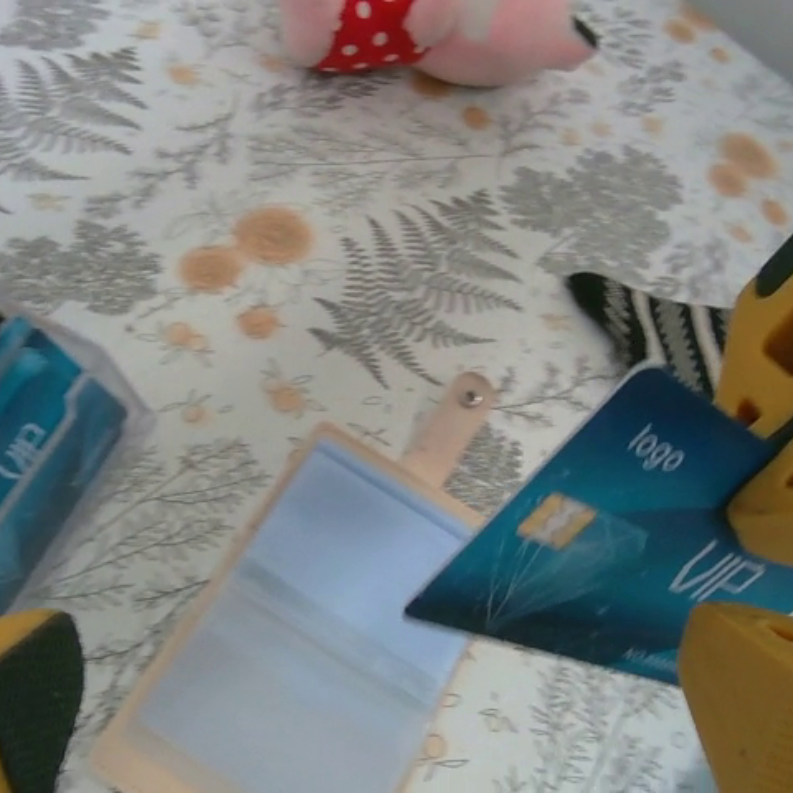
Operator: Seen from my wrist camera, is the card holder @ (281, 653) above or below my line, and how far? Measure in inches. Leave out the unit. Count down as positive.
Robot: 4.8
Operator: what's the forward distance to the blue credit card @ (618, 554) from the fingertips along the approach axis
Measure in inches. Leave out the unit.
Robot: 0.6
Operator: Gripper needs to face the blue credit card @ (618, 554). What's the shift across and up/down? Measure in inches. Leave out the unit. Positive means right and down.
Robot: [1.6, -0.1]
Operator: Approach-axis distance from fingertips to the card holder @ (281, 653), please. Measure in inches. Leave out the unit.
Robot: 4.4
